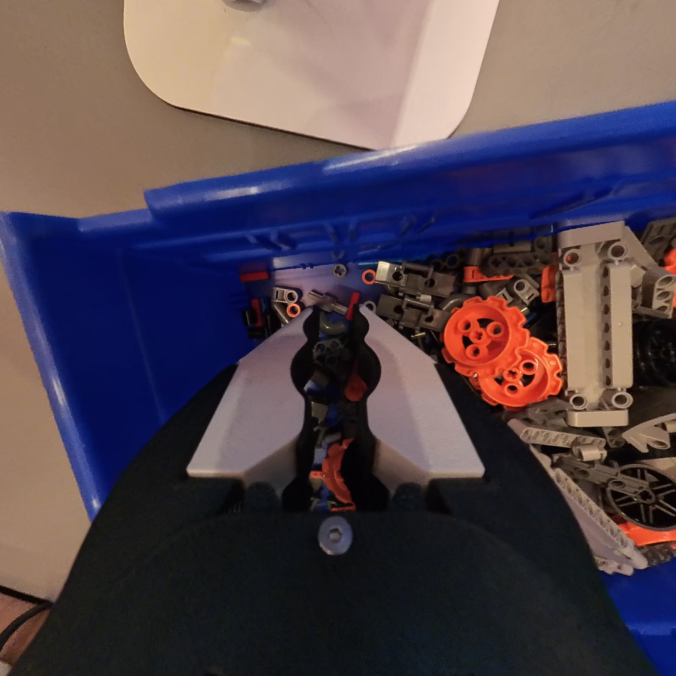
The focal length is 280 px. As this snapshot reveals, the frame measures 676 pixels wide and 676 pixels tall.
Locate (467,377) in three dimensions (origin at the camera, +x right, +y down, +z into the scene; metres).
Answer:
(0.067, 0.021, 0.148)

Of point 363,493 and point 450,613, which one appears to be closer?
point 450,613

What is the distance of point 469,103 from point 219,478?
0.183 m

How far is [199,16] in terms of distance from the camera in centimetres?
13.3

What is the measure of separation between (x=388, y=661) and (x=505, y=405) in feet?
0.432

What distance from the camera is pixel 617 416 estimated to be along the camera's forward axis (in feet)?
0.418

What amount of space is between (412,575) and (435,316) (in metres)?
0.119

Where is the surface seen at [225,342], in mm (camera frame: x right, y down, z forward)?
(-55, 2, 139)

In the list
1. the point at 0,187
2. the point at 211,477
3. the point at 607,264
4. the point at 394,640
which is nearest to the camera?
the point at 394,640

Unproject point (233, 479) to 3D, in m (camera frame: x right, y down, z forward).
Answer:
(-0.023, 0.031, 0.062)

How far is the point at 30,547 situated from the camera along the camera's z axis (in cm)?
21.6

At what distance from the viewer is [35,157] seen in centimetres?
15.4

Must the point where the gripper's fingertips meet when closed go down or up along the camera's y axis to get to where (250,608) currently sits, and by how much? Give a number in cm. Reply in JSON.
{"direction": "down", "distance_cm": 5.5}

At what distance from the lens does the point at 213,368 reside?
127mm

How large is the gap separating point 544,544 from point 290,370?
2.83 inches

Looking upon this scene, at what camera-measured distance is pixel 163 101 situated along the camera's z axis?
0.145m

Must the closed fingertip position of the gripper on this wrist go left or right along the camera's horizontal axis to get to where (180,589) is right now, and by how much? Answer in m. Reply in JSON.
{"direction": "left", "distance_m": 0.024}

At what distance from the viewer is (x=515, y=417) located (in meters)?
0.139

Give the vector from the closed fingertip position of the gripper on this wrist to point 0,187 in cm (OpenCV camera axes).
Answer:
(-18.9, -6.9, 0.7)

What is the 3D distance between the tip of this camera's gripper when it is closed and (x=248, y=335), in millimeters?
53

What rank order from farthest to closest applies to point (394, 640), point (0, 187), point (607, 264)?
point (0, 187), point (607, 264), point (394, 640)

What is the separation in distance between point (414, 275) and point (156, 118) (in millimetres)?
156

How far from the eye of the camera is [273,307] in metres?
0.156

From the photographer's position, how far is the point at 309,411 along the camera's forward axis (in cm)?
7.7

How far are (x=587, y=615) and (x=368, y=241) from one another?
0.103 metres

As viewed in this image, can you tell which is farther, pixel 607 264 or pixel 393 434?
pixel 607 264

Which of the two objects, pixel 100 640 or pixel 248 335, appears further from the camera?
pixel 248 335
